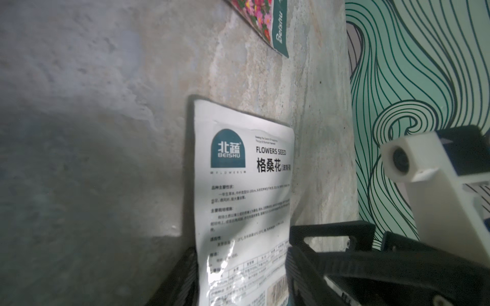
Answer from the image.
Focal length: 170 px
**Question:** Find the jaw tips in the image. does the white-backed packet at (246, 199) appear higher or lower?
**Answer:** higher

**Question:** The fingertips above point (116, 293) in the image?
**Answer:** yes

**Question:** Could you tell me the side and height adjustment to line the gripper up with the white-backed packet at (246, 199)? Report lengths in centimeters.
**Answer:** right 0.4 cm, up 0.8 cm

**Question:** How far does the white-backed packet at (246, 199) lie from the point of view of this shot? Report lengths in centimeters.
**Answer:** 12.1 cm

